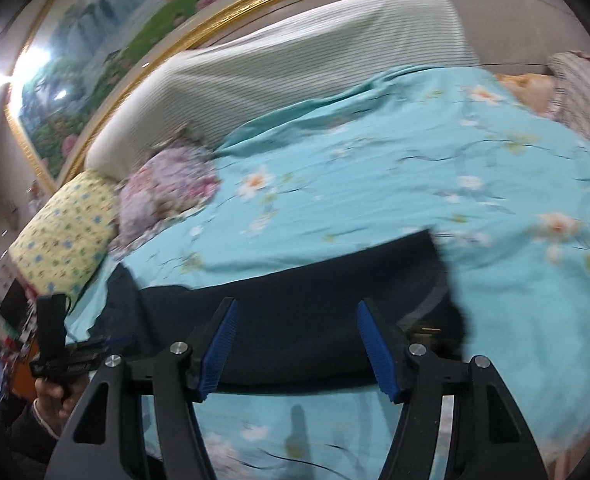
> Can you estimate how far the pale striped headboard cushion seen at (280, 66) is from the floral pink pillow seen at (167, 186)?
It's about 0.440 meters.
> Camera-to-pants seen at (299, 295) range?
Maybe 0.219 meters.
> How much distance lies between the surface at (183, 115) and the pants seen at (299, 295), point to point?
Estimated: 0.616 meters.
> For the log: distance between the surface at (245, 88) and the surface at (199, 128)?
That's roughly 0.173 meters.
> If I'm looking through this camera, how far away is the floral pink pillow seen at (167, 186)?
About 0.576 meters.
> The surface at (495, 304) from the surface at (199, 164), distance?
About 0.688 meters apart.
